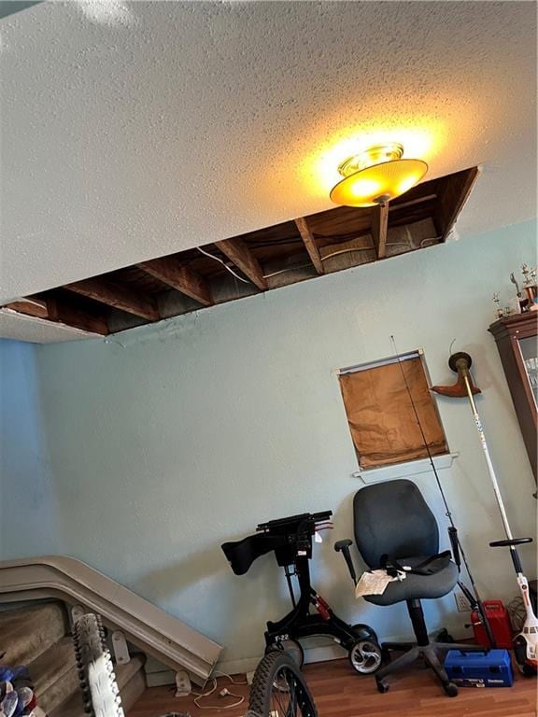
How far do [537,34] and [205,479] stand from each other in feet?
10.1

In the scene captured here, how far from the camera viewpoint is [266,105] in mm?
1568

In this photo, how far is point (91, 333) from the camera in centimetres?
376

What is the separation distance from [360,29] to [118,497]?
334cm

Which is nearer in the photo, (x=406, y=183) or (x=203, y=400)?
(x=406, y=183)

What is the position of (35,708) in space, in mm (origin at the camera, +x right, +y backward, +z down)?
(-1021, -2303, 1533)

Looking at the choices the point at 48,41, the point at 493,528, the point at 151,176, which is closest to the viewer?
the point at 48,41

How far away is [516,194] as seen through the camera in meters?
2.87

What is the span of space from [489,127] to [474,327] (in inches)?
63.2

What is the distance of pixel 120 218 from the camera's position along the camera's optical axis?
209 centimetres

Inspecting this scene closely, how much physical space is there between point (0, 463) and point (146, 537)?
1258mm

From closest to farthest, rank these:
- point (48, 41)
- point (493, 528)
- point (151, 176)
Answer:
point (48, 41), point (151, 176), point (493, 528)

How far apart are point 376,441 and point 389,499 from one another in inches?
15.7

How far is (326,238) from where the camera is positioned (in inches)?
139

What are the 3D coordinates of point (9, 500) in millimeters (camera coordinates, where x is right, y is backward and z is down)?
(-1933, -3920, 1062)

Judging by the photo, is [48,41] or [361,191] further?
[361,191]

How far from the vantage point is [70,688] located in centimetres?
314

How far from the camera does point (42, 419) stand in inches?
156

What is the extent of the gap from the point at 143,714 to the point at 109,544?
42.6 inches

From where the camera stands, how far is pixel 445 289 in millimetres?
3471

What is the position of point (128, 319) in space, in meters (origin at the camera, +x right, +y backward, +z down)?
(-1.03, -3.87, -0.29)

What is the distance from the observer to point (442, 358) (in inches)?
135

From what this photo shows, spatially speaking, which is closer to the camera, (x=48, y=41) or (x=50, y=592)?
(x=48, y=41)
